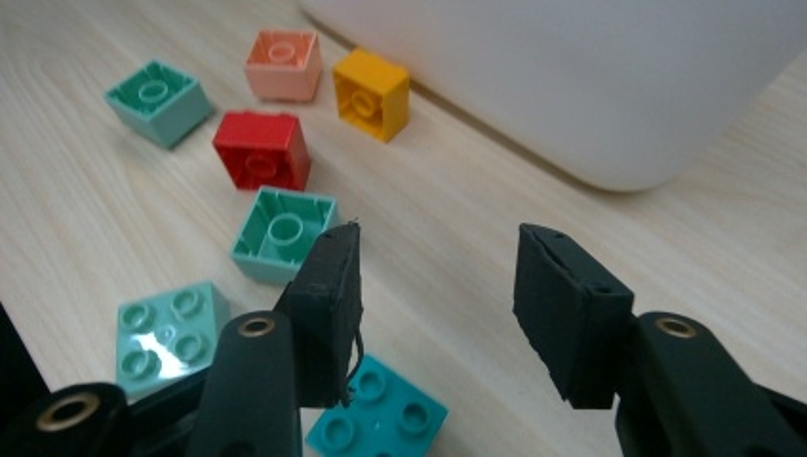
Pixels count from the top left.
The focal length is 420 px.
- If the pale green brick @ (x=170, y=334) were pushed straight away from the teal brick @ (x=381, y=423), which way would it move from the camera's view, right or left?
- left
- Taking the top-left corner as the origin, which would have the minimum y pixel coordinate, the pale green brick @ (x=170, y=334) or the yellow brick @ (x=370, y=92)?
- the yellow brick
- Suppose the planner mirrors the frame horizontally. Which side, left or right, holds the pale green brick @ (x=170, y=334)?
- right
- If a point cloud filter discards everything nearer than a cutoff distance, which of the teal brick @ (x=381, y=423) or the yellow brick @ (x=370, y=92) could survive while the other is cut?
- the yellow brick
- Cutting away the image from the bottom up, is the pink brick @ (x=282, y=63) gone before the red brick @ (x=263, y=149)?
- no
